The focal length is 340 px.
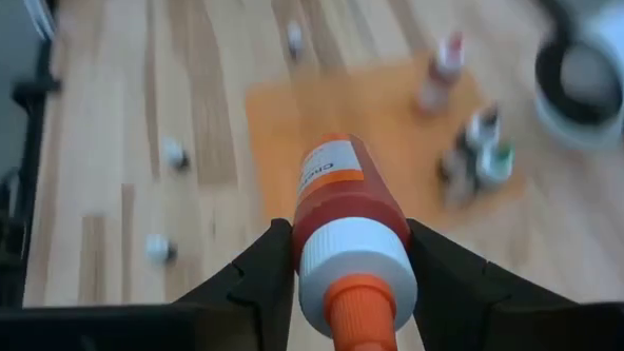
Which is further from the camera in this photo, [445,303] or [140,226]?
[140,226]

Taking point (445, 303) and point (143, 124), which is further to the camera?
point (143, 124)

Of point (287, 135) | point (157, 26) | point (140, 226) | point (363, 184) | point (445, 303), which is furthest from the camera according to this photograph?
point (157, 26)

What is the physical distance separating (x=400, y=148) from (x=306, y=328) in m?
0.231

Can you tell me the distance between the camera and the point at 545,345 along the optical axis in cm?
4.7

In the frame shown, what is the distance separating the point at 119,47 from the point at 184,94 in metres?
0.136

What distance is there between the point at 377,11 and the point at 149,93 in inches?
13.87

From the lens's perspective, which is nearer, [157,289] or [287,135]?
[157,289]

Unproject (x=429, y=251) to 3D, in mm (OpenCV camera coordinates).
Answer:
(28, 18, 81)

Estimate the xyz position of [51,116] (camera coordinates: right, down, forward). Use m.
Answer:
(-0.337, -0.076, 0.440)

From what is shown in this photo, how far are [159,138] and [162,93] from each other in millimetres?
70

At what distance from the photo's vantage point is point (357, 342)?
6.4 cm

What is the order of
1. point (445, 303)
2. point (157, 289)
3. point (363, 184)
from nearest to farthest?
point (445, 303)
point (363, 184)
point (157, 289)

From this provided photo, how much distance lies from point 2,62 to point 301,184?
1.911 feet

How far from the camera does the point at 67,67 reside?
47.3 centimetres

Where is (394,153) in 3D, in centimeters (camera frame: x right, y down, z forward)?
(10.1, -2.7, 41.5)

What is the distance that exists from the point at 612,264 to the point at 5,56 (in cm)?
80.6

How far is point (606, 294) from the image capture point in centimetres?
34.7

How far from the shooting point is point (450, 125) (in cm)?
43.1

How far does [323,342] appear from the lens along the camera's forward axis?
0.330m

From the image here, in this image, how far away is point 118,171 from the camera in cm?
40.6

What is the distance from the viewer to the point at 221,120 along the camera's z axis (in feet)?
1.430

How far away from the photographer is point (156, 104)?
1.465 feet
